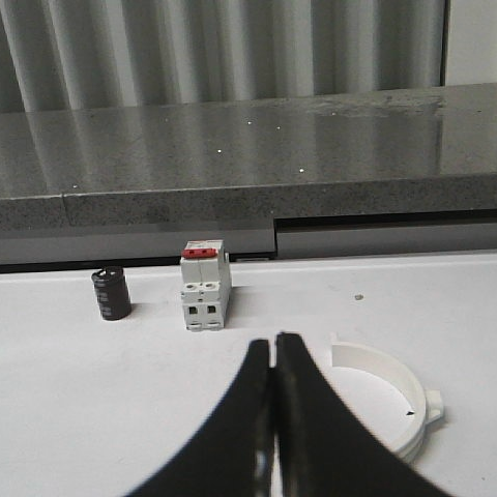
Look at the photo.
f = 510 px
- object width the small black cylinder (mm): 28
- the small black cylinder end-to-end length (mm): 53
